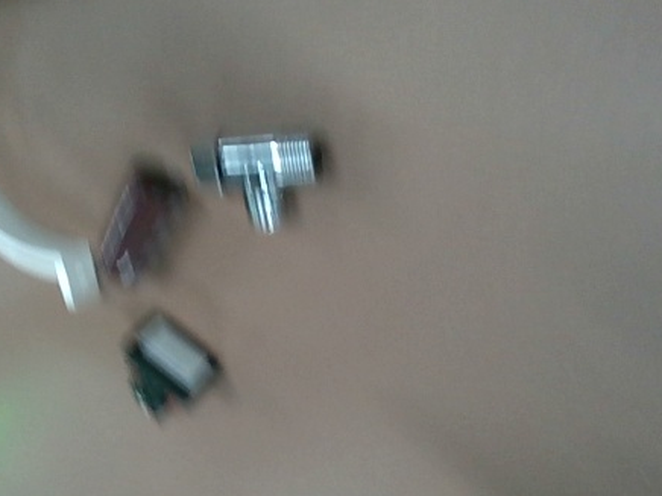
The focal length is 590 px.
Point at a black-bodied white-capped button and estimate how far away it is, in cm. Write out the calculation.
Location: (170, 361)
Edges: (131, 334), (196, 399)
Apparent size = sqrt((196 - 131)^2 + (399 - 334)^2) = 92 px
Actual size: about 5.4 cm
Distance = focal length * actual size / apparent size = 590 * 5.4 / 92 = 34.6 cm
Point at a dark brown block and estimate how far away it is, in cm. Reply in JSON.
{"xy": [137, 231], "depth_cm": 30.1}
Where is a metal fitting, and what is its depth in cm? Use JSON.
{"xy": [257, 172], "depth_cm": 26.3}
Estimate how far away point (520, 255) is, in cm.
25.2
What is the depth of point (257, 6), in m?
0.249
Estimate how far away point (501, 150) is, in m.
0.236
